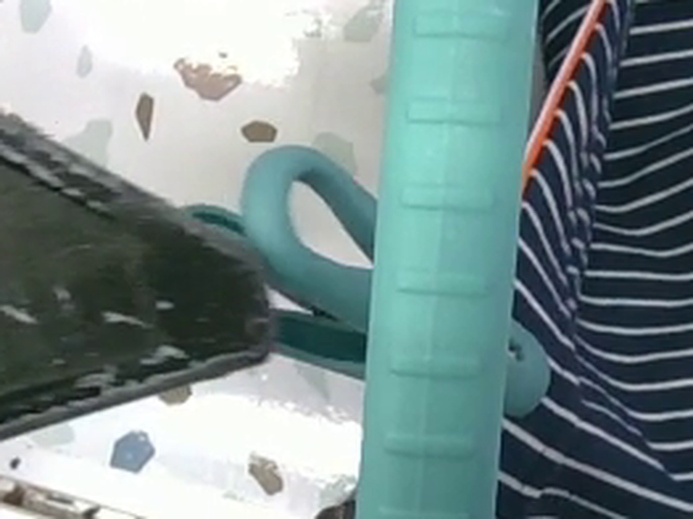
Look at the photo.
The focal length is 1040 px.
Estimate the camera's range to the point at <449, 317>. Use a full sentence. Answer: Measured from the camera, the point at <449, 317> is 3.0 inches away.
Estimate the camera's range to the point at <393, 401>. Use a full sentence. Answer: Measured from the camera, the point at <393, 401> is 3.1 inches away.
Estimate the camera's range to the point at <433, 441>. Use a full sentence. Answer: Measured from the camera, the point at <433, 441> is 3.0 inches away.
Estimate the camera's range to the point at <43, 11>. Use a full sentence. Answer: Measured from the camera, the point at <43, 11> is 12.6 inches away.
Estimate the camera's range to the point at <299, 399>. Use a full sentence. Answer: Measured from the camera, the point at <299, 399> is 11.3 inches away.
Estimate the camera's range to the point at <32, 259>. Use a full sentence. Answer: Measured from the camera, the point at <32, 259> is 4.2 inches away.
